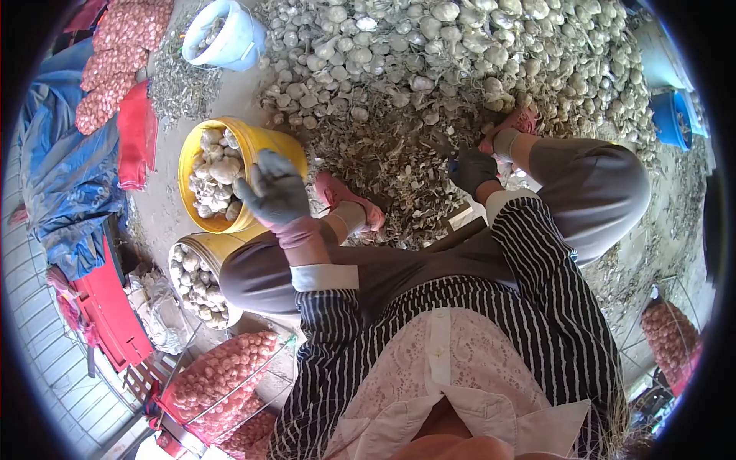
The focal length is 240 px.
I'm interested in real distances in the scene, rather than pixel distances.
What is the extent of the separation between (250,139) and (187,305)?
53.7cm

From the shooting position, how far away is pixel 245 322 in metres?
1.085

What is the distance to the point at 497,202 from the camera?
13.87 inches

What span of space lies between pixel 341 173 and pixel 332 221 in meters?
0.172

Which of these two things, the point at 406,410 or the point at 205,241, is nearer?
the point at 406,410

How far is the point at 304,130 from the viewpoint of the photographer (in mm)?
715

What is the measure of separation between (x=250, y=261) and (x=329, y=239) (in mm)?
223

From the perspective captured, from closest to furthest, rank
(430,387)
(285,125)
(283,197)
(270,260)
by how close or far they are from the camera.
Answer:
1. (430,387)
2. (283,197)
3. (270,260)
4. (285,125)

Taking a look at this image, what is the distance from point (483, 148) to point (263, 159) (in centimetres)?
54.7

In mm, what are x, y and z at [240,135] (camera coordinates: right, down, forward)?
(-272, -205, 441)

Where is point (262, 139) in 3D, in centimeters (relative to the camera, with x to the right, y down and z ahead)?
(-24.4, -21.3, 50.2)

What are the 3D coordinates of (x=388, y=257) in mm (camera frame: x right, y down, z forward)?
(52, 63, 493)

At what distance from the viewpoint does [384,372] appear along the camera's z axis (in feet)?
0.732

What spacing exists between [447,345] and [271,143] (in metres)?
0.570

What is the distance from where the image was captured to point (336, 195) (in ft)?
2.184

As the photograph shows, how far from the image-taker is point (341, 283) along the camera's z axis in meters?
0.383

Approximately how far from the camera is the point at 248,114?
74.4cm

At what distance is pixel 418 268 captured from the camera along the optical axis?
0.439 metres

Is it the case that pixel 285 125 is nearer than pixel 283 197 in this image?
No

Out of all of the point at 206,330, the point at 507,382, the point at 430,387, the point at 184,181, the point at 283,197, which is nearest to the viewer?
the point at 507,382

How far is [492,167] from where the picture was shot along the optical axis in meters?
0.437

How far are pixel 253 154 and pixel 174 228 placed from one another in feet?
3.369
